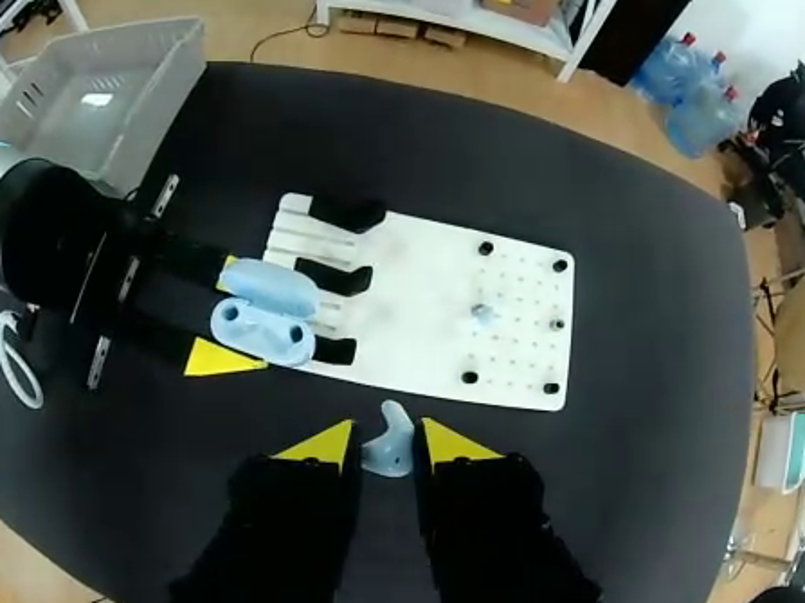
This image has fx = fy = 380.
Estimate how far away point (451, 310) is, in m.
0.335
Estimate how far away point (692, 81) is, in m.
1.240
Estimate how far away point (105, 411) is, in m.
0.278
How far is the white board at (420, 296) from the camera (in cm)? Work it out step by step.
Physical size ≈ 15.8 cm
Edge pixels: (402, 392), (435, 222)
Apparent size = √((435 - 402)² + (392 - 222)²) = 173 px
Distance = focal length · physical size / apparent size = 380 · 15.8 / 173 = 34.7 cm
